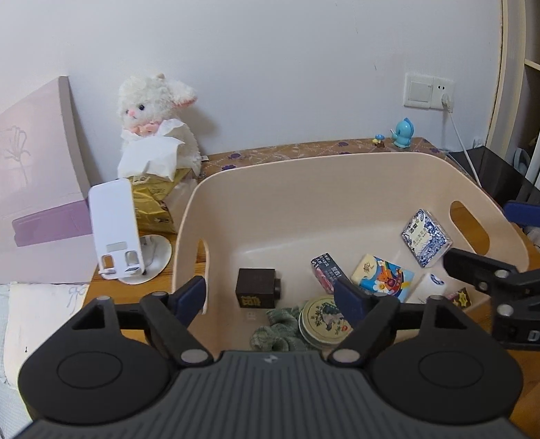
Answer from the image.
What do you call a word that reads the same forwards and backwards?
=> A palindrome
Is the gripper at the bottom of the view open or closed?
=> It's hard to say for sure, because only the dark linkage and joints are plain to see, not the fingertips.
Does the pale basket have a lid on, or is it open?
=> It's open, with no lid
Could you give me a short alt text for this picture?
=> A black robotic gripper in front of a pale plastic basket holding small packages, with a fluffy white plush toy behind it.
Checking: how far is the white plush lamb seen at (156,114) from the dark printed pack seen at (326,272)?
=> 37.5 cm
